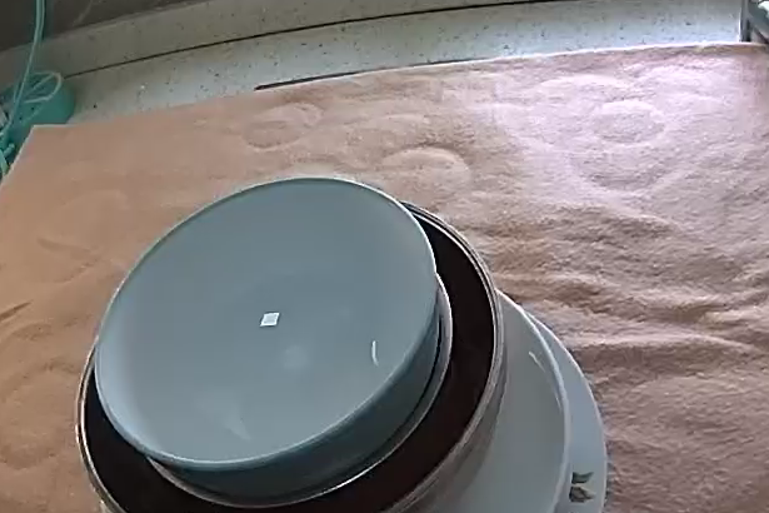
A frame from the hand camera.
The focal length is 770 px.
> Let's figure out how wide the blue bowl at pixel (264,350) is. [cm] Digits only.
10.7
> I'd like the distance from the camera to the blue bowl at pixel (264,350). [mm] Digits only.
236
